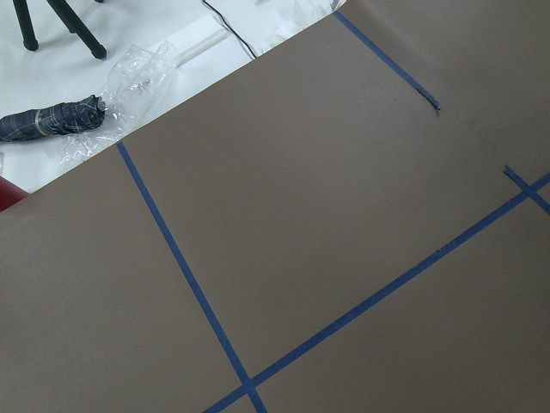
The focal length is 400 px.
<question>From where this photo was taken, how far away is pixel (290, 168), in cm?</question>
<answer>54.6 cm</answer>
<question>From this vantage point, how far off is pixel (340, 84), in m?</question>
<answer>0.588 m</answer>
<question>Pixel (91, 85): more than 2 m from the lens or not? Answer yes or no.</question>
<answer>No</answer>
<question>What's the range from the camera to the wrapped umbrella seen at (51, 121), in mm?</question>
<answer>729 mm</answer>
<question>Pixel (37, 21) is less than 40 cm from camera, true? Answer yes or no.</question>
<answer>No</answer>
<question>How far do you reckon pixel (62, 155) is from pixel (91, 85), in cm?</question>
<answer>16.9 cm</answer>
